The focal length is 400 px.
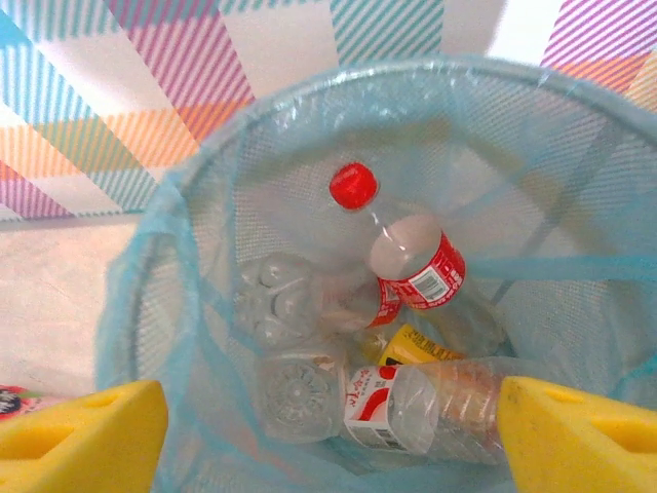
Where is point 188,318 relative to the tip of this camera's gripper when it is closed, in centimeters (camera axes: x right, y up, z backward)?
(-6.2, 0.3, -8.7)

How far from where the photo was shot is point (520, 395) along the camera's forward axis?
83 mm

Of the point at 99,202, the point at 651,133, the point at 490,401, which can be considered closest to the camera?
the point at 651,133

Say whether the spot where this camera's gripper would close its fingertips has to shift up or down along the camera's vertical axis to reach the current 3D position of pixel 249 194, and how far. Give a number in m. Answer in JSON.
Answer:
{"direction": "up", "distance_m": 0.064}

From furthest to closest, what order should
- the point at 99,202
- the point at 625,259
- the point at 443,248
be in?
the point at 99,202 > the point at 443,248 > the point at 625,259

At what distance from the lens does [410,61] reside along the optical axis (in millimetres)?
224

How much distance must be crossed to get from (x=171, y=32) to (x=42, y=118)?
206 millimetres

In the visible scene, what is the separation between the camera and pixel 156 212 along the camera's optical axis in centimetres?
19.7

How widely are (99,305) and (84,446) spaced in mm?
519

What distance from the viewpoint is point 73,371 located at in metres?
0.482

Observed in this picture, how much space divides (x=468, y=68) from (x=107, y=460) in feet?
0.768

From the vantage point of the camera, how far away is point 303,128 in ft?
0.758

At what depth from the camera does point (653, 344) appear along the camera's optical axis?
20.6cm

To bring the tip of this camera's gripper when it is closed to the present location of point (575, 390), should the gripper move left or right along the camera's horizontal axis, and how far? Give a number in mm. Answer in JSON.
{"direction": "right", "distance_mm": 50}

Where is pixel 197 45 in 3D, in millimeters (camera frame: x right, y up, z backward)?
(-109, 175, -347)

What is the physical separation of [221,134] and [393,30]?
0.645 ft

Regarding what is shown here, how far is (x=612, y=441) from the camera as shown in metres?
0.063

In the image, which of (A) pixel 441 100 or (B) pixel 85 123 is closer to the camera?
(A) pixel 441 100

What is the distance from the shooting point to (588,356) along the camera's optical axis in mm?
257

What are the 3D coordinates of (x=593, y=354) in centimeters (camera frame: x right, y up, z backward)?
(17.0, -6.7, -25.2)

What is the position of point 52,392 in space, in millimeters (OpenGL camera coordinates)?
(-321, -172, -474)

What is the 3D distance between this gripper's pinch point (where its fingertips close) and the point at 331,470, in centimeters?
20.7

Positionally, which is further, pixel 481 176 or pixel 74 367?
pixel 74 367

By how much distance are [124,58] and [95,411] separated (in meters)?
0.375

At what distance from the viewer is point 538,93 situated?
0.213 m

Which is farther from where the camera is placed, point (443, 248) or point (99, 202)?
point (99, 202)
